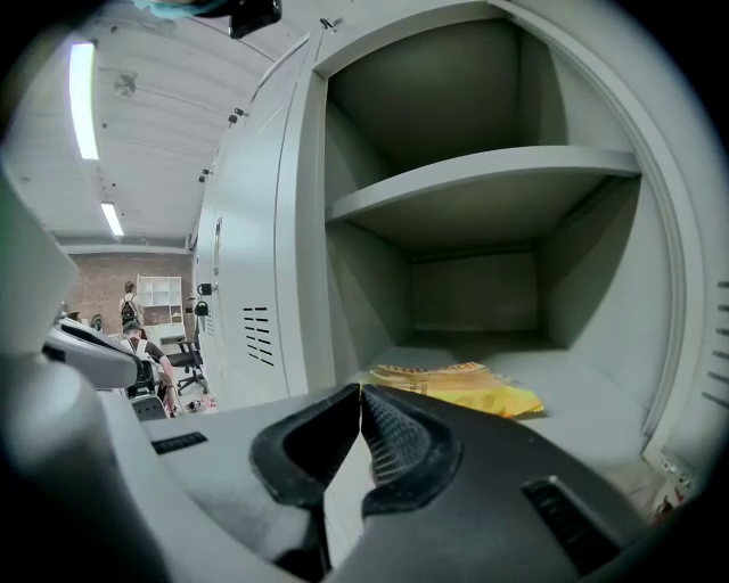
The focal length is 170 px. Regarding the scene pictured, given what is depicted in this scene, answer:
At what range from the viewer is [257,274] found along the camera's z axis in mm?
156

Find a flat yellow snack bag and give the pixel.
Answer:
(461, 388)

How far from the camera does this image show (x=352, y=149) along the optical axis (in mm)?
240

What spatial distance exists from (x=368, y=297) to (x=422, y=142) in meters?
0.371

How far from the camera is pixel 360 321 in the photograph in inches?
9.31

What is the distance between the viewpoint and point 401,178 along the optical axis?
0.421 ft

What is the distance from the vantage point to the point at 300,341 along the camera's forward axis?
0.122 meters

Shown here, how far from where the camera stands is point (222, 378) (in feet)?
0.929

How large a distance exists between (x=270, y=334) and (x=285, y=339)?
25 mm

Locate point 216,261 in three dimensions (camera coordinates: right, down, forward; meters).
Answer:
(-0.267, -0.062, 0.254)

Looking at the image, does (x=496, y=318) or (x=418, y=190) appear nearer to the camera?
(x=418, y=190)

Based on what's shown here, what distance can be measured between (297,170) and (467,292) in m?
0.430

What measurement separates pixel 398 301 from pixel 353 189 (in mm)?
231

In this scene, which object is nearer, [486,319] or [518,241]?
[518,241]

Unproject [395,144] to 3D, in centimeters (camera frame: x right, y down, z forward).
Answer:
(7.1, -33.9, 30.9)

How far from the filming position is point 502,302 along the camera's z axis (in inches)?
13.83

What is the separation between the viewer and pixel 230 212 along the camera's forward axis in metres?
0.215

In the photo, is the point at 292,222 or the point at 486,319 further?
the point at 486,319
